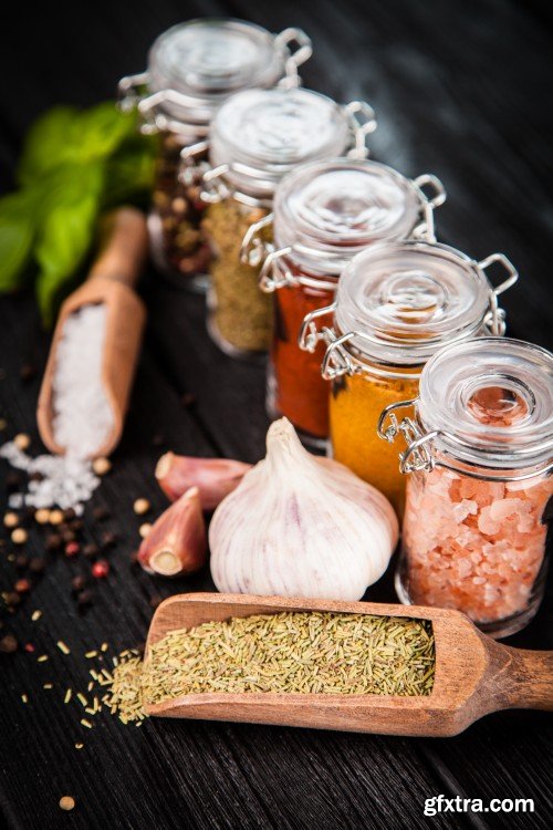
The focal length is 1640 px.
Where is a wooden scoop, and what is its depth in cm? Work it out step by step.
Position in the image: (118, 322)
Endpoints: (61, 453), (132, 209)
Size in pixels = √((132 - 61)² + (453 - 209)²) = 254 px
Actual size ≈ 9.6 cm
Distance = focal length × actual size / size in pixels = 1640 × 9.6 / 254 = 62.0 cm
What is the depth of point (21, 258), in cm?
64.2
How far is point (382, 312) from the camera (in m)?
0.51
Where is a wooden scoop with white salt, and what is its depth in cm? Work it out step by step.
Position in the image: (96, 346)
Endpoints: (70, 453), (129, 209)
Size in pixels = √((129 - 70)² + (453 - 209)²) = 251 px
Actual size ≈ 9.3 cm
Distance = focal length × actual size / size in pixels = 1640 × 9.3 / 251 = 60.8 cm
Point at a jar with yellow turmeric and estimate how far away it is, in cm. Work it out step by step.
Position in the image: (395, 340)
Endpoints: (335, 457), (444, 245)
Size in pixels = √((444 - 335)² + (457 - 245)²) = 238 px
Actual size ≈ 7.5 cm
Distance = focal length × actual size / size in pixels = 1640 × 7.5 / 238 = 51.7 cm
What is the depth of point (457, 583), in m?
0.51
